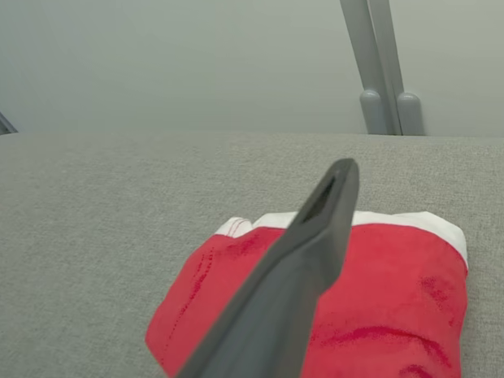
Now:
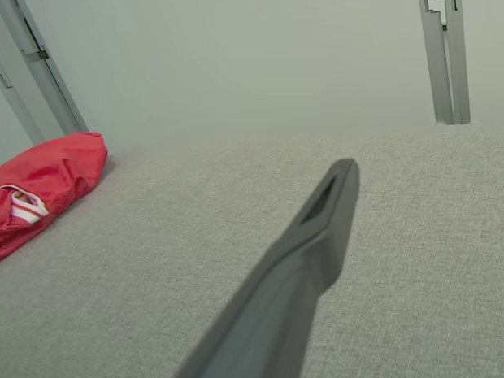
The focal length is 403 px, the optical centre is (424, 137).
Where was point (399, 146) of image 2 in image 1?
[248, 199]
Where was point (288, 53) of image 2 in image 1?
out of view
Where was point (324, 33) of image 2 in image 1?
out of view
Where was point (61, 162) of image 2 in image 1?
out of view
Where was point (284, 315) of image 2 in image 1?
on the gripper
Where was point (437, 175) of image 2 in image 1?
hidden
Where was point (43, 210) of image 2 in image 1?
out of view
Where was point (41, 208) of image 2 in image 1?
out of view
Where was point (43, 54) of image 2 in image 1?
out of view
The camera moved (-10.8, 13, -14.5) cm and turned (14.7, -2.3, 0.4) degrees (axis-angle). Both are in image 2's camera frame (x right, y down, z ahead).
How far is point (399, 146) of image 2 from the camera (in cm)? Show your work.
Same point in image 1: (248, 199)
Lens distortion: small
Corrected for the turn = (248, 199) rotated by (-14.7, 2.3, -0.4) degrees = (255, 311)
Parallax in y = 311 - 146 = 165 px
Pixels from centre = 311 - 137 = 174 px
Depth = (focal length * move down - pixels from centre * move ahead) / parallax = (403 * 13 - 174 * (-14.5)) / 165 = (5239 - (-2523)) / 165 = 7762 / 165 = 47.0 cm
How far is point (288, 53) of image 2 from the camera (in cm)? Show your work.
Same point in image 1: out of view, so can't triangulate
Depth by eye: about 85.9 cm
